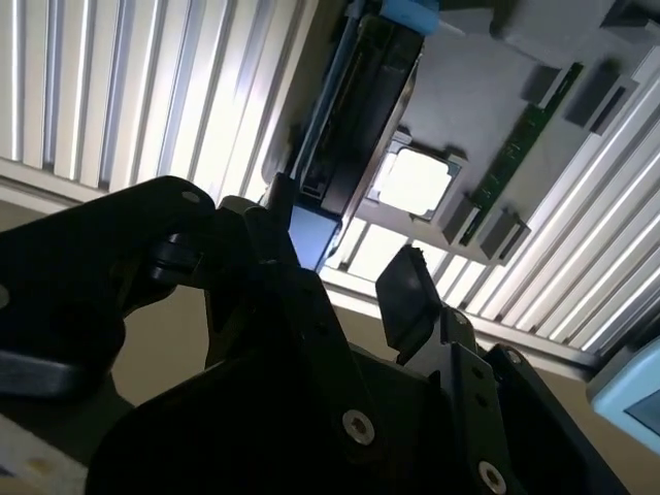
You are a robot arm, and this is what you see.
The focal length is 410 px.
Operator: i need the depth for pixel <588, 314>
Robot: Roughly 38 cm.
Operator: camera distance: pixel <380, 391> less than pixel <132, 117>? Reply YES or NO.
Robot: YES.
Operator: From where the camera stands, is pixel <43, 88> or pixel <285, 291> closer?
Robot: Pixel <285, 291>.
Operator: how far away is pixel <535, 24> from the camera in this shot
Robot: Roughly 13 cm.
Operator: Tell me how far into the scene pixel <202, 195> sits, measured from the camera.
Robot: Roughly 10 cm.
